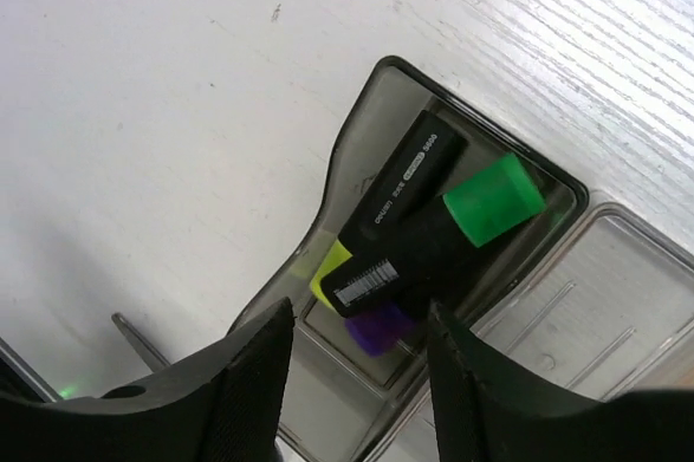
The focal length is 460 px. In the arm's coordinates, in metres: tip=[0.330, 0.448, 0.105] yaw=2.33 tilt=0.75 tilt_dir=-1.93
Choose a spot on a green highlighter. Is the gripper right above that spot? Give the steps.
Green highlighter: pixel (500, 197)
Going straight down, the gripper lands at: (410, 272)
Offset right in the image ≈ 0.036 m
Offset up in the image ≈ 0.033 m
Image right, in the arm's axes = (cos(yaw), sin(yaw)) = (cos(2.33), sin(2.33)) = (-0.688, 0.725)
Image up, in the arm's axes = (-sin(yaw), cos(yaw)) = (-0.725, -0.688)
Move = offset right · image right + offset up · image up = 0.036 · (-0.688, 0.725) + 0.033 · (-0.725, -0.688) = (-0.049, 0.003) m
Target = tip + move = (0.330, 0.448) + (-0.049, 0.003) = (0.281, 0.451) m
Distance to move = √((-0.049)² + 0.003²) = 0.049 m
Lined up (within 0.02 m)? 0.049 ≥ 0.02, so no
